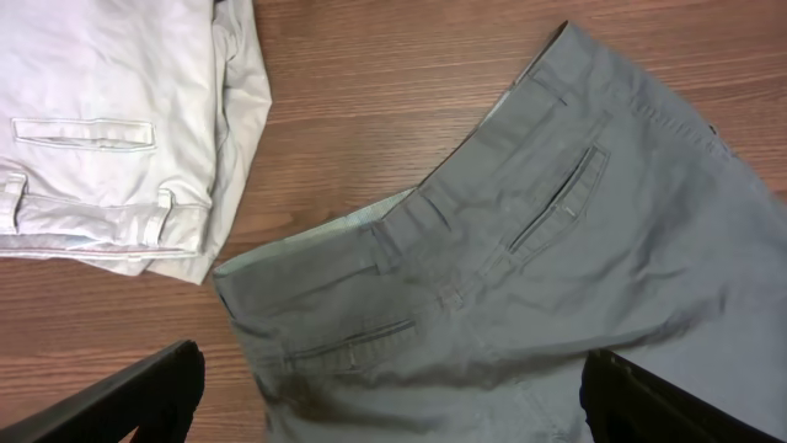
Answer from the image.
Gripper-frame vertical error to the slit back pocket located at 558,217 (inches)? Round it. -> down 4
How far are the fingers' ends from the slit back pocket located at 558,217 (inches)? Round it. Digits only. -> 13
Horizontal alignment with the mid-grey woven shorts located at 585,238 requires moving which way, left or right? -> right
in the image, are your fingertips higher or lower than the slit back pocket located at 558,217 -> lower
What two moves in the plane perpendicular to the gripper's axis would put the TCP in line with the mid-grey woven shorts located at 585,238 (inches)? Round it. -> right 7, down 4
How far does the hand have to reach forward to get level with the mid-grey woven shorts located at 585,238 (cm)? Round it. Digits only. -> 27
